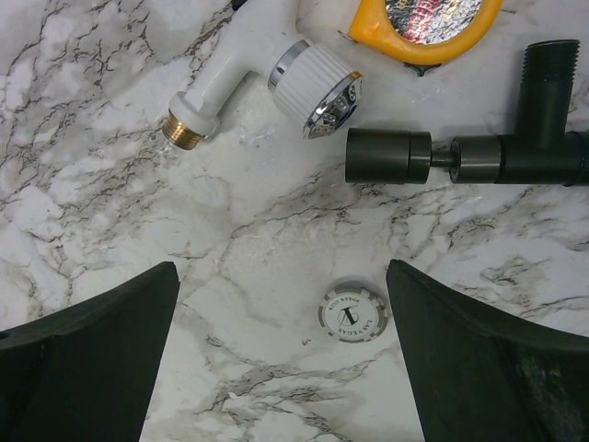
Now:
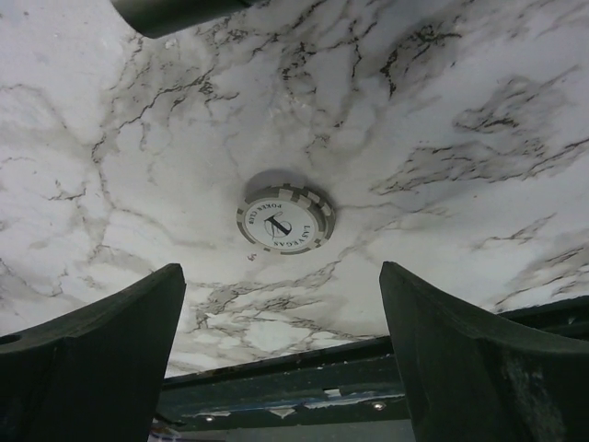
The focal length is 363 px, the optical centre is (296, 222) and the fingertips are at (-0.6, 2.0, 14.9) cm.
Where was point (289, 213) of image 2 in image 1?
[361, 308]
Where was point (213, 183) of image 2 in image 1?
[309, 274]
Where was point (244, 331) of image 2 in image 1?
[254, 420]
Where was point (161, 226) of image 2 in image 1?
[246, 298]
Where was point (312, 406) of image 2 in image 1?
out of view
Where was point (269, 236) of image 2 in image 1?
[337, 323]
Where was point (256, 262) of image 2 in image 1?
[306, 348]
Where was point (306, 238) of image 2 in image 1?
[365, 331]
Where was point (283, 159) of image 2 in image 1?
[368, 270]
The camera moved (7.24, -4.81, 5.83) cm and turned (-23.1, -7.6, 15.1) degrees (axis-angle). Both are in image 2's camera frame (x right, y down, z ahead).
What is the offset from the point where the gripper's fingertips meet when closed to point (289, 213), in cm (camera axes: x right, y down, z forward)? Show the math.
In image 1: (361, 308)
Lens distortion: small
Corrected for the turn = (361, 308) rotated by (23.1, 7.6, -15.1) degrees = (413, 134)
Disparity in x = 413 − 289 = 124 px
Pixels from centre = 413 − 296 = 117 px
Depth = (focal length × move right − pixels from centre × move ahead) / disparity = (363 × 7.24 − 117 × 5.83) / 124 = (2628.12 − 682.11) / 124 = 1946.01 / 124 = 15.7 cm
Right of the camera = (x − centre x) × depth / focal length = (289 − 296) × 15.7 / 363 = -0.3 cm
Down from the camera = (y − centre y) × depth / focal length = (213 − 222) × 15.7 / 363 = -0.4 cm
Offset = (right, down, depth) − fingertips = (-0.3, -0.4, 15.7) − (-0.6, 2.0, 14.9) = (0.3, -2.4, 0.8) cm
Between the fingers? no
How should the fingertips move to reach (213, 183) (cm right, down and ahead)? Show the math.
In image 1: (309, 274)
Lens distortion: small
Corrected for the turn = (309, 274) rotated by (23.1, 7.6, -15.1) degrees = (353, 114)
Disparity in x = 353 − 213 = 140 px
Pixels from centre = 353 − 296 = 57 px
Depth = (focal length × move right − pixels from centre × move ahead) / disparity = (363 × 7.24 − 57 × 5.83) / 140 = (2628.12 − 332.31) / 140 = 2295.81 / 140 = 16.4 cm
Right of the camera = (x − centre x) × depth / focal length = (213 − 296) × 16.4 / 363 = -3.7 cm
Down from the camera = (y − centre y) × depth / focal length = (183 − 222) × 16.4 / 363 = -1.8 cm
Offset = (right, down, depth) − fingertips = (-3.7, -1.8, 16.4) − (-0.6, 2.0, 14.9) = (-3.1, -3.8, 1.5) cm
Between the fingers? no
